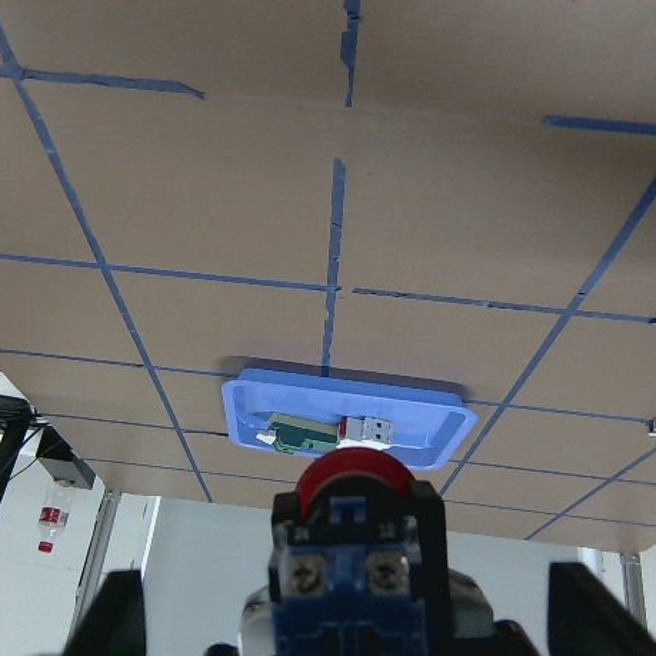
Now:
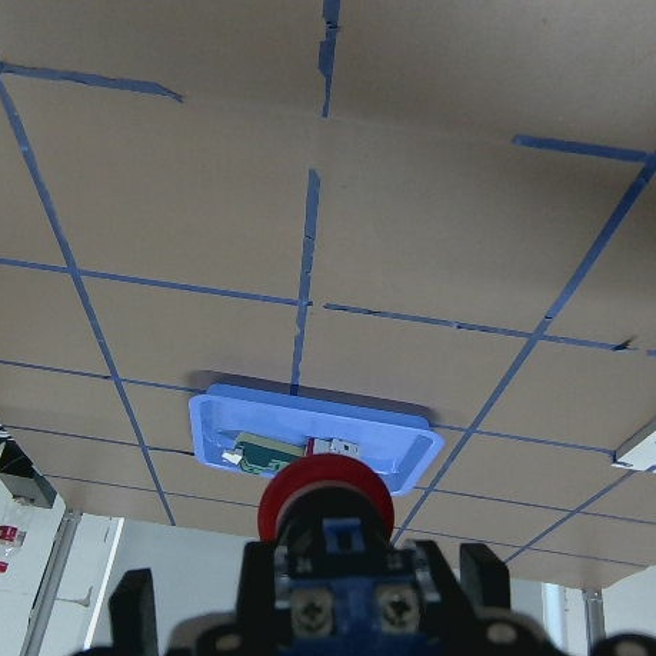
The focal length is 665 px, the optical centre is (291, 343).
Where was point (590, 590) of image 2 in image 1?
[628, 554]
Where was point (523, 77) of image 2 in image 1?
[552, 58]
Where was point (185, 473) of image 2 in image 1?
[220, 453]
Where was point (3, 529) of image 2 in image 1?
[46, 511]
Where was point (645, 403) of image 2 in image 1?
out of view
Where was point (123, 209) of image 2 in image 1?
[149, 205]
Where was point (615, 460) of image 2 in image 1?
[652, 430]
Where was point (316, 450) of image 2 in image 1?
[348, 430]
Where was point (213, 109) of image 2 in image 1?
[235, 104]
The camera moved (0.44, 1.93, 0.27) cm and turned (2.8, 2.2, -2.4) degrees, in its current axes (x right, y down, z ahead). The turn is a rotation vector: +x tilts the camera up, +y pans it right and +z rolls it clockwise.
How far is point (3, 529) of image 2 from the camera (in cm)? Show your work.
Same point in image 1: (46, 511)
Lens distortion: small
Without the rotation = (46, 511) rotated by (-2.8, -2.2, 2.4) degrees = (5, 538)
Disparity in y = 538 - 529 = 9 px, too small to triangulate
Depth by eye ≈ 149.7 cm
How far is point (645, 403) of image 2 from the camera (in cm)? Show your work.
Same point in image 1: out of view, so can't triangulate
Depth by eye ≈ 73.4 cm
